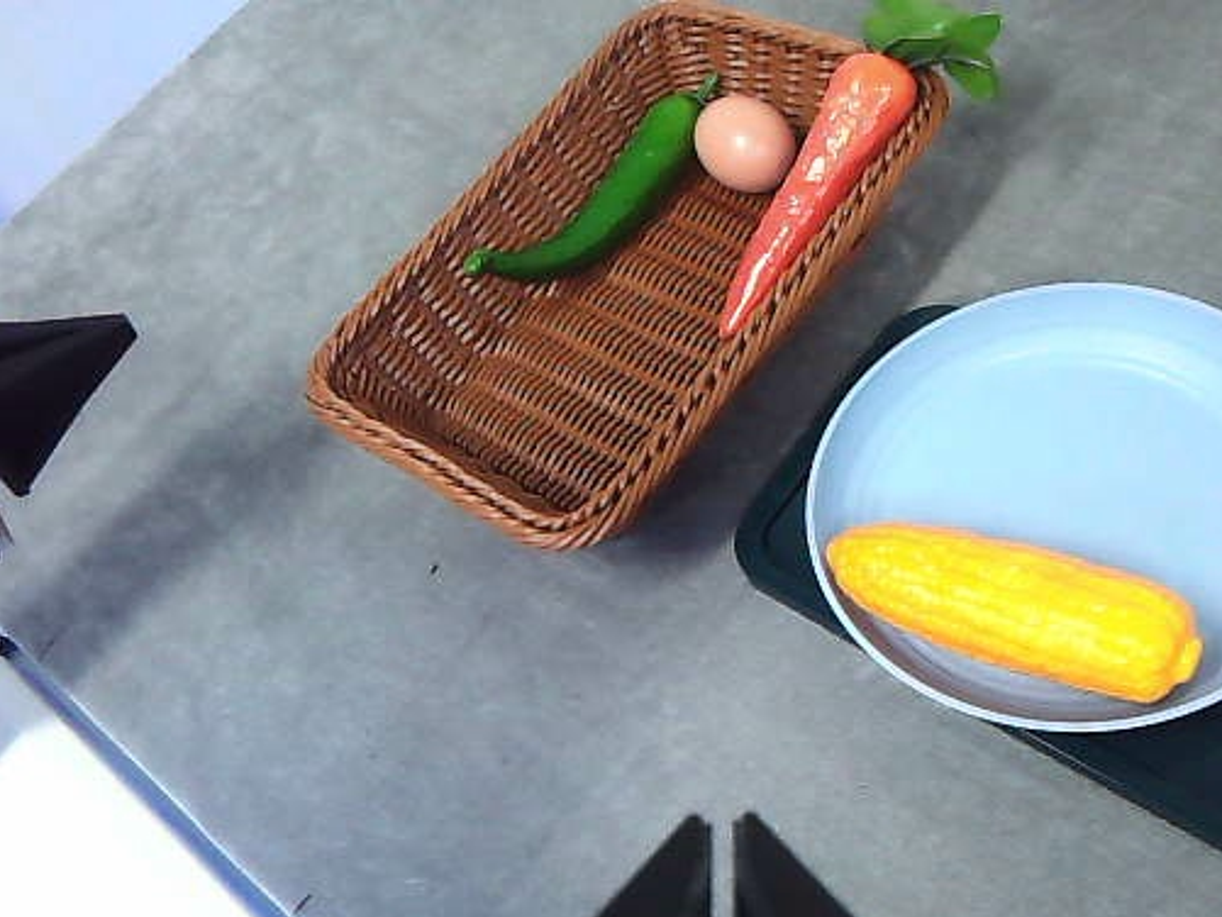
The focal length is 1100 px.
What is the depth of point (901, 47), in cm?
48.0
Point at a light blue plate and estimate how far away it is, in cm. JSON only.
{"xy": [1137, 415], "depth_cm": 45.5}
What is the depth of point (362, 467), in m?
0.565
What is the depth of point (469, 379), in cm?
55.9
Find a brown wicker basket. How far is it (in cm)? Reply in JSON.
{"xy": [525, 415], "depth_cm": 53.8}
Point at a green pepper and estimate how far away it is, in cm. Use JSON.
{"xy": [601, 208], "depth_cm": 55.6}
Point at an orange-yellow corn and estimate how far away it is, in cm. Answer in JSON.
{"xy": [1015, 613], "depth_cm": 38.4}
